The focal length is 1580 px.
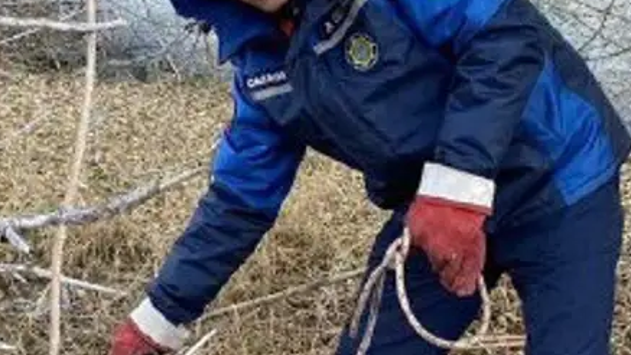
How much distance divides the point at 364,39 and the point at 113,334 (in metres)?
1.63

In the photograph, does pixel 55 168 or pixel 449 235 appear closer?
pixel 449 235

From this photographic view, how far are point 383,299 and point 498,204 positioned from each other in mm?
392

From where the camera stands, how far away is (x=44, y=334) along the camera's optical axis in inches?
169

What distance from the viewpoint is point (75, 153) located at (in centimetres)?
171

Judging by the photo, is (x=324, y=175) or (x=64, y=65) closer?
(x=324, y=175)

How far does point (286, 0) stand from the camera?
2.79m

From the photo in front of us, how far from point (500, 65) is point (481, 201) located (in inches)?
9.3

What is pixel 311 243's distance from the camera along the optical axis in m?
4.82

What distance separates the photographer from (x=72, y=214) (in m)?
1.73

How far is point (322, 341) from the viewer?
13.9ft

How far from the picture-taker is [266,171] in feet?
10.3

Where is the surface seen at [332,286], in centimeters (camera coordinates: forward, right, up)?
(448, 5, -31)

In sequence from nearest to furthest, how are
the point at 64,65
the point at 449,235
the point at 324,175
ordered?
the point at 449,235, the point at 324,175, the point at 64,65

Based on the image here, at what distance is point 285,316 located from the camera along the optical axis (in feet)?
14.2

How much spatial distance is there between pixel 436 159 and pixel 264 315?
160 centimetres

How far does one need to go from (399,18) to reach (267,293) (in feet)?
5.81

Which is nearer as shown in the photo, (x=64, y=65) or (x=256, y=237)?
(x=256, y=237)

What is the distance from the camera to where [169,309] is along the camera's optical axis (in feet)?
10.6

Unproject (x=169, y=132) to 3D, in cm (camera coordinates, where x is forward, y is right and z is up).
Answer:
(642, -59, 19)

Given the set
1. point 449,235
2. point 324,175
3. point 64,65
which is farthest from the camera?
point 64,65

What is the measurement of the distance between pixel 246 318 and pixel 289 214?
0.97 m

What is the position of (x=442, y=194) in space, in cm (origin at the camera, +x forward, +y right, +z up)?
(271, 22, -3)
